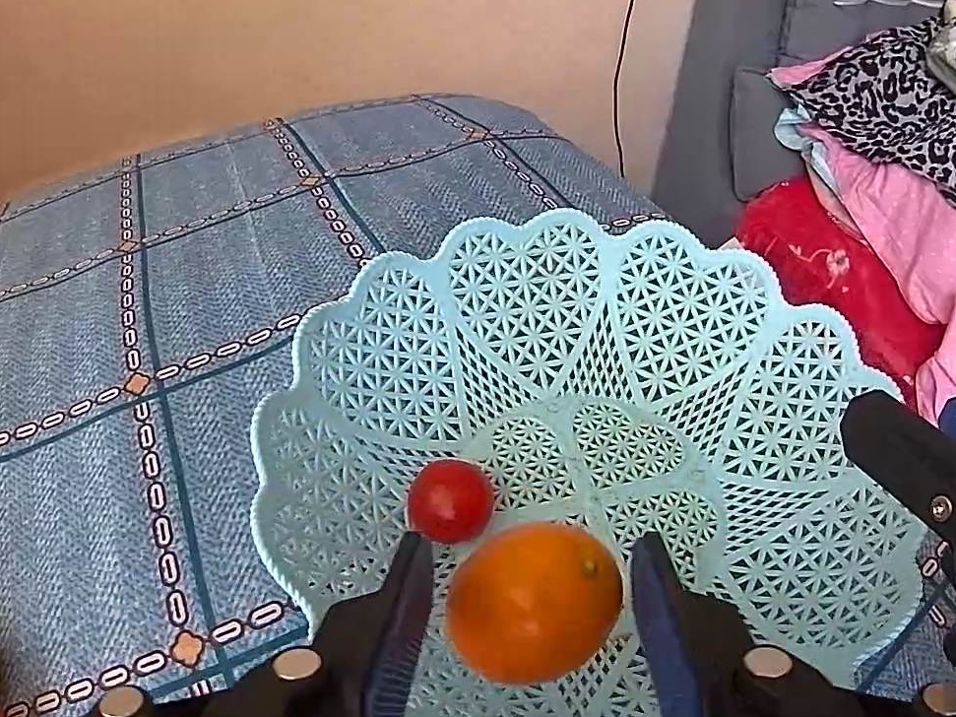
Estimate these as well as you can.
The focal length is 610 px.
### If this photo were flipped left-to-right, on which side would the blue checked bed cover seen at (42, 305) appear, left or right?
right

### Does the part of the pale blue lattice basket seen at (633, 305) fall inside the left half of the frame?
no

